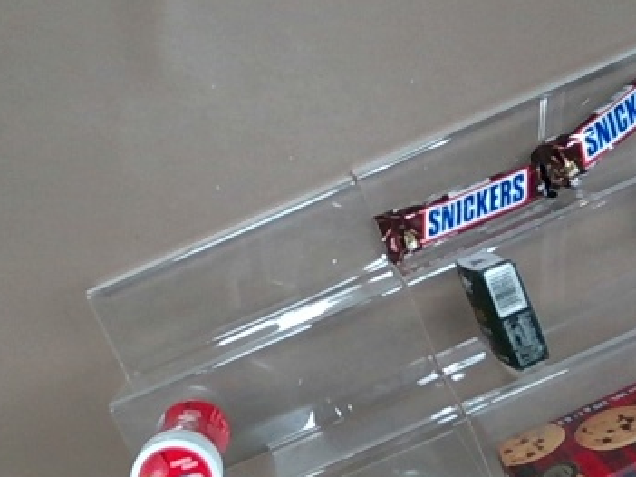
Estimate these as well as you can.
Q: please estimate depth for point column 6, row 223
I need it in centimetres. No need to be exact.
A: Roughly 57 cm.
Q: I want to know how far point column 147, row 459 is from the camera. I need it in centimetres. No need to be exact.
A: It's roughly 39 cm from the lens.
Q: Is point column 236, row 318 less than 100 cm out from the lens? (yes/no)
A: Yes
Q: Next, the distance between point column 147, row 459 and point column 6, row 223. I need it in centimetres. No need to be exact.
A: I'd say 27 cm.
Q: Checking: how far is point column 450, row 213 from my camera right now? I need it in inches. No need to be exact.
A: Point column 450, row 213 sits about 20 in away.
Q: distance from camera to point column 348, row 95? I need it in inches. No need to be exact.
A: Depth: 22 in.
